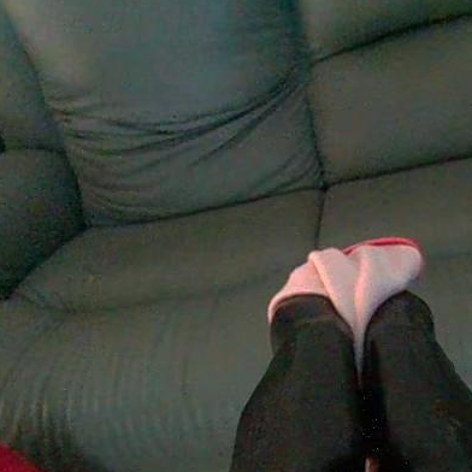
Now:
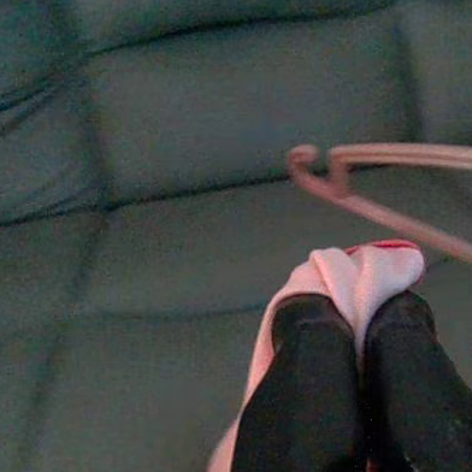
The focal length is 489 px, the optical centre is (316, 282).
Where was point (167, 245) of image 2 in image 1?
[388, 210]
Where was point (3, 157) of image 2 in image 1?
[248, 150]
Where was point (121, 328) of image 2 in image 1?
hidden
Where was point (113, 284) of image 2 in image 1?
[348, 240]
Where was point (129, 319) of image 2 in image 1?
hidden
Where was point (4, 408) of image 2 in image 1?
hidden
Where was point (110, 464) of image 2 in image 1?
hidden
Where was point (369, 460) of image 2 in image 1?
on the gripper
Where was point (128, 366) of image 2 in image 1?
hidden
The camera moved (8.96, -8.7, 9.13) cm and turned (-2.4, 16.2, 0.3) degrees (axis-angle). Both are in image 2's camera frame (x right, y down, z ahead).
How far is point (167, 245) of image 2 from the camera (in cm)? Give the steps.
Same point in image 1: (388, 210)
Lens distortion: small
Without the rotation = (388, 210) rotated by (2.4, -16.2, -0.3) degrees = (248, 189)
Shift in x = 248 - 167 = 81 px
Pixels from centre = 248 - 316 = -68 px
Depth = (focal length * move right - pixels from centre * move ahead) / shift = (489 * 8.96 - (-68) * 9.13) / 81 = (4381.44 - (-620.84)) / 81 = 5002.28 / 81 = 61.8 cm
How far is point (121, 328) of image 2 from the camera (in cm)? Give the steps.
Same point in image 1: hidden, so can't triangulate
Depth ~ 50.2 cm
